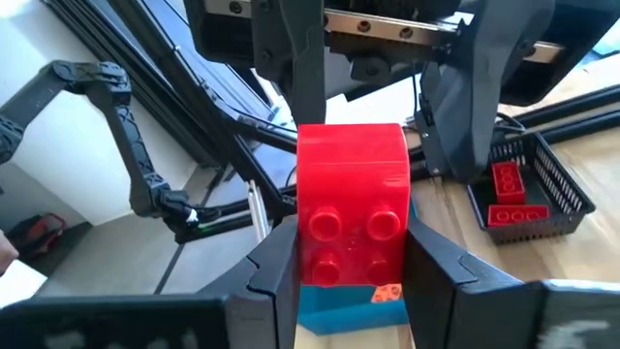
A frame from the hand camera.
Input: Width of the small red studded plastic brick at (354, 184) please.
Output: About 1.2 in, judging by the image.
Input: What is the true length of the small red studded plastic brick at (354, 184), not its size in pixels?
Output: It's 1.9 in long.
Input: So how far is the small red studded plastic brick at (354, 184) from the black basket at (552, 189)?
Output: Straight line: 17.1 in.
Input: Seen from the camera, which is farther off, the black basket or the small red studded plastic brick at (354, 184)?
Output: The black basket, it's more distant.
